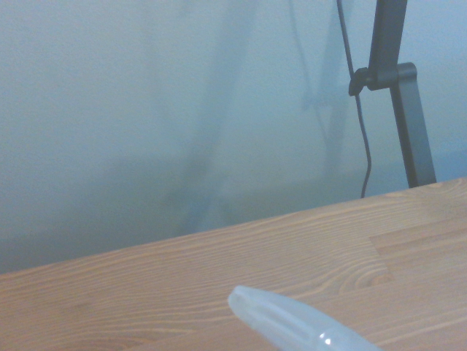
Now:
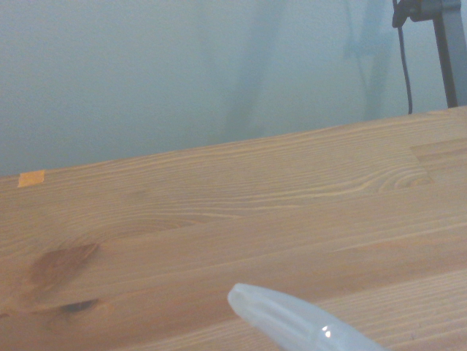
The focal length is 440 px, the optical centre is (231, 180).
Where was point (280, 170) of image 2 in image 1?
[237, 270]
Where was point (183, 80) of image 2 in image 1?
[138, 135]
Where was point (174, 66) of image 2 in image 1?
[128, 123]
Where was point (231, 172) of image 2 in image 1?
[184, 274]
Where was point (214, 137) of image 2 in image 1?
[173, 189]
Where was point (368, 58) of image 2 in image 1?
[327, 109]
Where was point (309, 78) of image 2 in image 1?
[269, 129]
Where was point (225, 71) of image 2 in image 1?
[182, 125]
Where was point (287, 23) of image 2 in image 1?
[244, 78]
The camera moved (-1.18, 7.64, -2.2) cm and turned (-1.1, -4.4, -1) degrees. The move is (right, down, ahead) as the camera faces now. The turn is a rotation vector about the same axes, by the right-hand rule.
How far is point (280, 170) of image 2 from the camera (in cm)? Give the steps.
In image 1: (237, 270)
Lens distortion: small
Corrected for the turn = (237, 270) rotated by (1.1, 4.4, 1) degrees = (269, 262)
Parallax in y = 262 − 170 = 92 px
Pixels from centre = 262 − 180 = 82 px
Depth = (focal length × move down − pixels from centre × move ahead) / parallax = (440 × 7.64 − 82 × (-2.2)) / 92 = (3361.6 − (-180.4)) / 92 = 3542 / 92 = 38.5 cm
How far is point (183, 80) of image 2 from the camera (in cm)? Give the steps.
In image 1: (138, 135)
Lens distortion: small
Corrected for the turn = (138, 135) rotated by (1.1, 4.4, 1) degrees = (173, 126)
Parallax in y = 126 − 80 = 46 px
Pixels from centre = 126 − 180 = -54 px
Depth = (focal length × move down − pixels from centre × move ahead) / parallax = (440 × 7.64 − (-54) × (-2.2)) / 46 = (3361.6 − 118.8) / 46 = 3242.8 / 46 = 70.5 cm
